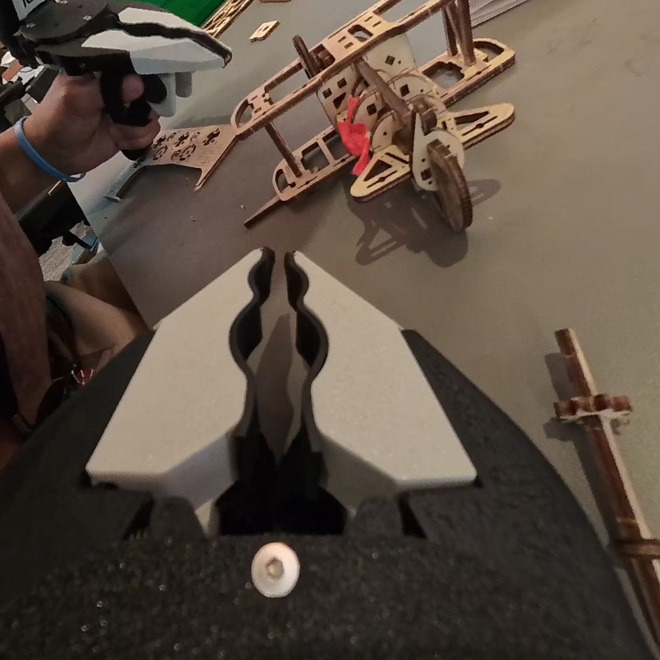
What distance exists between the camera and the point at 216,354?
8.6 cm

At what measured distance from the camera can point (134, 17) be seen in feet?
0.872

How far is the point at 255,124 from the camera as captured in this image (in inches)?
6.82

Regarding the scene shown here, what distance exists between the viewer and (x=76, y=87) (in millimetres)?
272

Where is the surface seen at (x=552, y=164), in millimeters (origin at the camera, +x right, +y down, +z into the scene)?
(79, -62, 153)

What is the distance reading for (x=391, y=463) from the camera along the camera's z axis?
0.070m

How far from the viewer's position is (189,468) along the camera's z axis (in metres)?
0.065

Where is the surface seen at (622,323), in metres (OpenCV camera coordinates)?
(0.077, -0.003, 0.120)

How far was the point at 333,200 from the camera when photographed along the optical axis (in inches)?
7.95

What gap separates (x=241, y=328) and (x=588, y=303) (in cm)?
10.0

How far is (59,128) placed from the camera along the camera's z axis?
0.979ft

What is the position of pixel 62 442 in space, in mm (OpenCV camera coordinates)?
(-48, 19, 66)

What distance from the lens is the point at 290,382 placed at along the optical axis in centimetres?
16.0

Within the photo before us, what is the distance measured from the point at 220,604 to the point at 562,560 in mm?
46

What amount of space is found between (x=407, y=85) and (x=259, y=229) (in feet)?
0.342
